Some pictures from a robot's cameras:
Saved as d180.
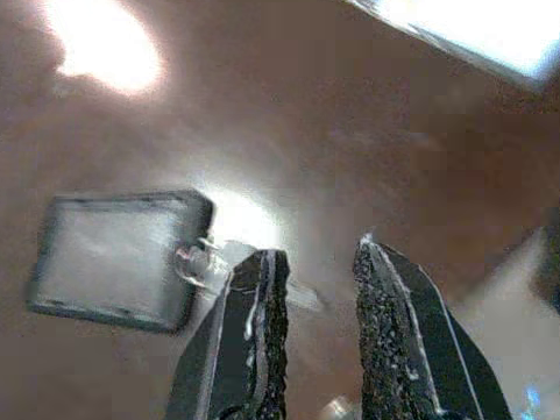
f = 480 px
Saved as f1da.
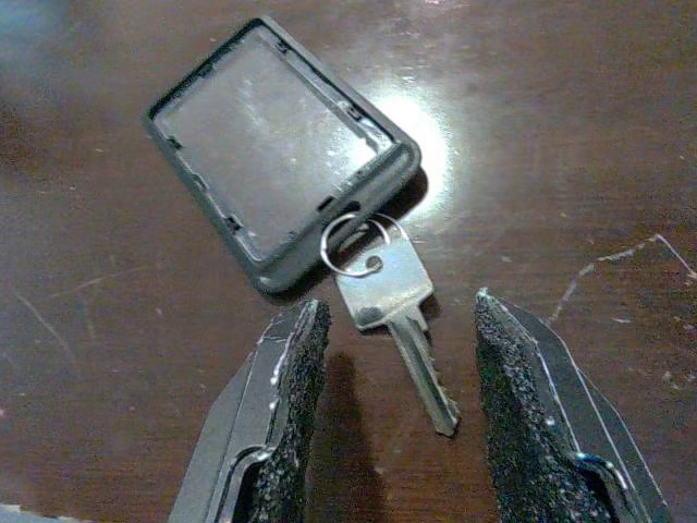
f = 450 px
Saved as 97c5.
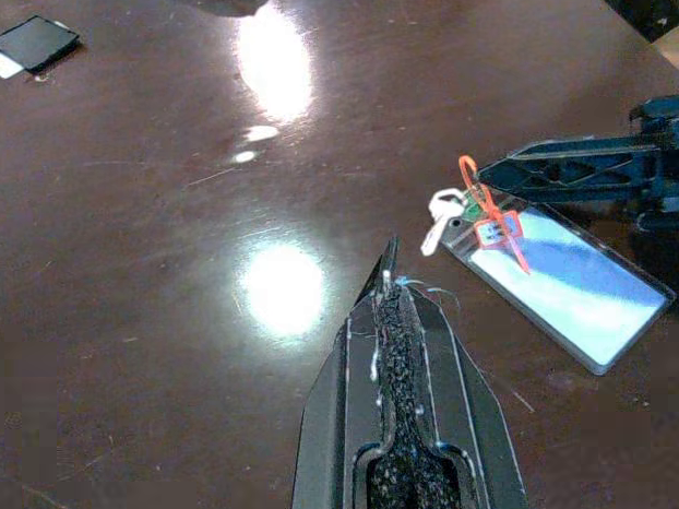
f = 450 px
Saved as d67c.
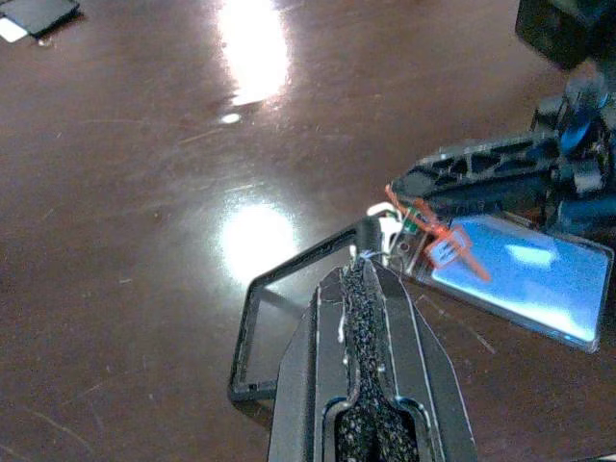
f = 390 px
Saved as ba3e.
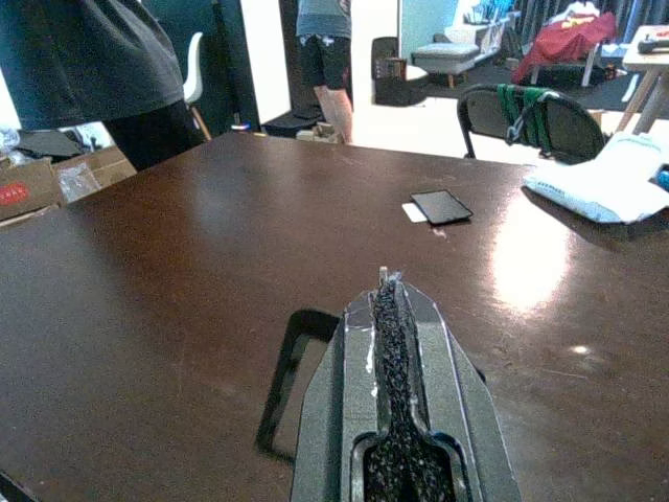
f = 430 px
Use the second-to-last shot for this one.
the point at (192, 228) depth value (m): 0.258
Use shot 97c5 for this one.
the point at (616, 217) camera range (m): 0.268
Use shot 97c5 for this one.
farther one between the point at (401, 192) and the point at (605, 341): point at (401, 192)
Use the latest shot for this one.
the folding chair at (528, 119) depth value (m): 1.057
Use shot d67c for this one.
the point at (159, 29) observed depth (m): 0.386
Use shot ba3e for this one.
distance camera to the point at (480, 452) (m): 0.065
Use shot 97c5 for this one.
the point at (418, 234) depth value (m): 0.272
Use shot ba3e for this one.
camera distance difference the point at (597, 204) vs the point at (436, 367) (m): 0.428
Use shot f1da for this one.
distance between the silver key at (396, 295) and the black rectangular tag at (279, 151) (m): 0.072
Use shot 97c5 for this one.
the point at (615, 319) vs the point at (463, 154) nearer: point at (615, 319)
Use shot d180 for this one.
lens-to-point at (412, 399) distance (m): 0.069
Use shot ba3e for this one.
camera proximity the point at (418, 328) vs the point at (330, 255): point at (418, 328)
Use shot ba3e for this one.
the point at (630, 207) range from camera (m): 0.488
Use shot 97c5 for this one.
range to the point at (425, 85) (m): 0.348
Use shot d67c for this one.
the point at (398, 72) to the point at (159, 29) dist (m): 0.240
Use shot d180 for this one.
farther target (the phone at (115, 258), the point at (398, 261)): phone at (115, 258)
